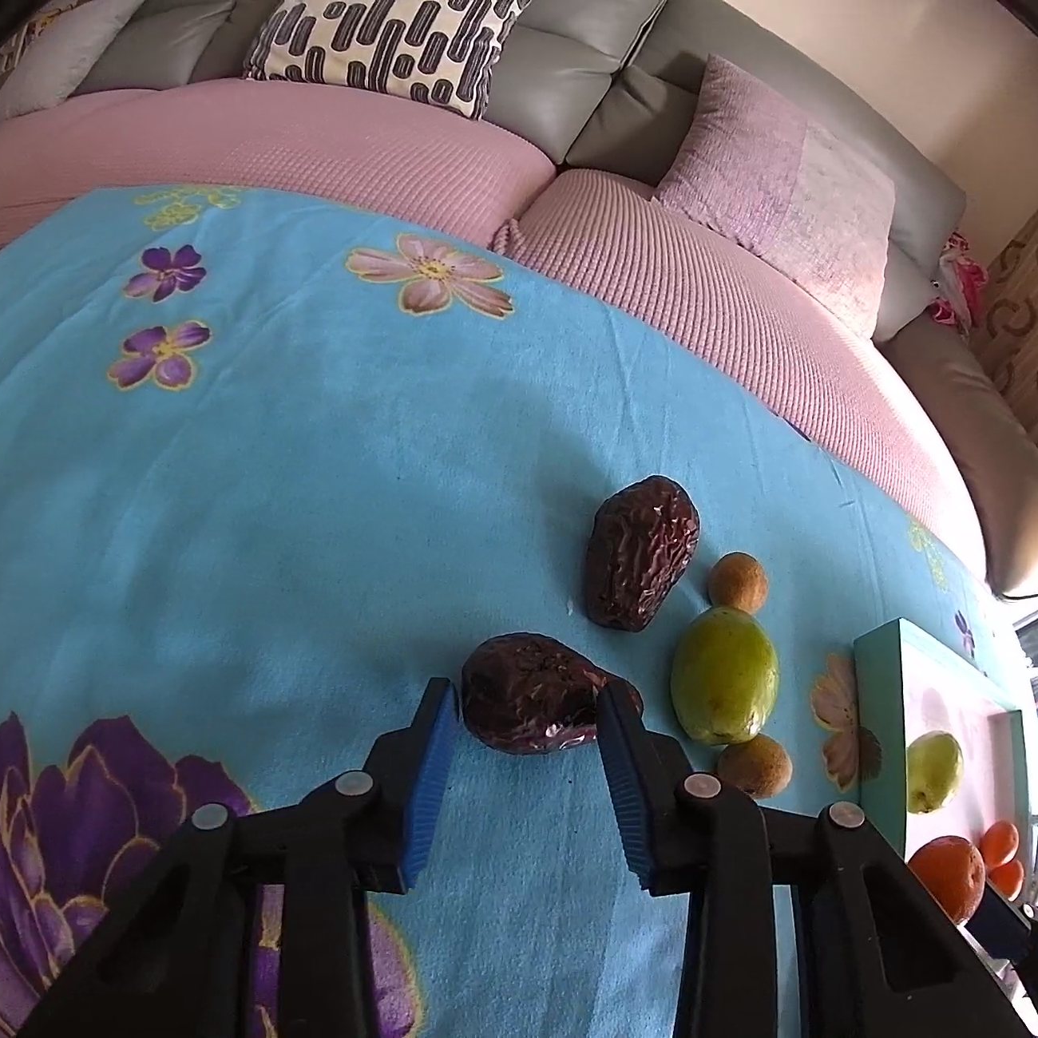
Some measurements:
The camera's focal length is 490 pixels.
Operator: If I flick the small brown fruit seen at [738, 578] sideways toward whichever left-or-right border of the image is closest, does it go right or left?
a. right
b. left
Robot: a
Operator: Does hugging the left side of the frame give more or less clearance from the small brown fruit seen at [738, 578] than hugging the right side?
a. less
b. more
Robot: b
